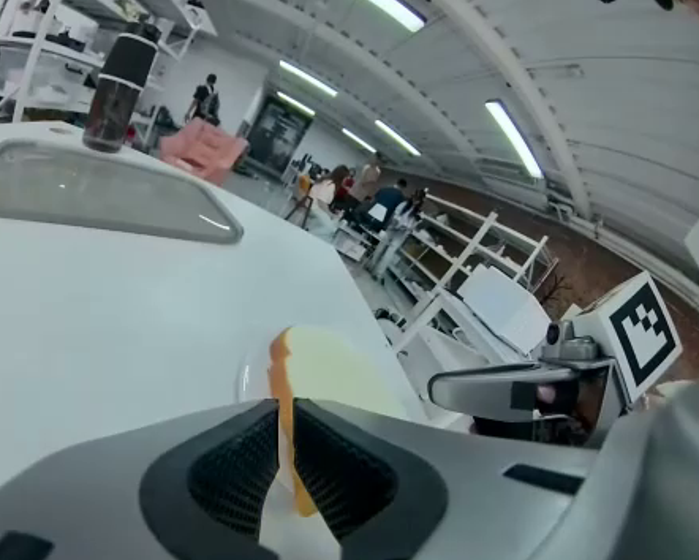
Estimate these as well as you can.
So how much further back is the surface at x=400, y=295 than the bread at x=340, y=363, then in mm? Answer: 4144
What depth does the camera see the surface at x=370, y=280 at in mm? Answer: 3846
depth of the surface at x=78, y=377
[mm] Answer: 69
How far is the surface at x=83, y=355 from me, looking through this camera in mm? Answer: 79
